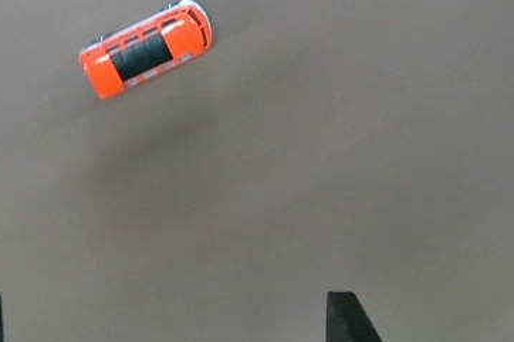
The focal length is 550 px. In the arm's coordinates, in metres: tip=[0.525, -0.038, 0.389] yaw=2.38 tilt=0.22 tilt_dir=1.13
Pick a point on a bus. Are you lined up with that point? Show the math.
Bus: at (145, 50)
Spot straight below the gripper: (161, 52)
Error right in the picture ~ -0.015 m
Error up in the picture ~ 0.002 m
Picture right, in the arm's axes = (cos(yaw), sin(yaw)) = (cos(2.38), sin(2.38)) = (-0.724, 0.690)
Picture up, in the arm's axes = (-sin(yaw), cos(yaw)) = (-0.690, -0.724)
Move = error right * picture right + error up * picture up = -0.015 * (-0.724, 0.690) + 0.002 * (-0.690, -0.724) = (0.009, -0.012) m
Goal = tip + move = (0.525, -0.038) + (0.009, -0.012) = (0.534, -0.050) m
Distance to move = sqrt(0.009**2 + (-0.012)**2) = 0.015 m
Lined up (within 0.02 m)? 0.015 < 0.02, so yes
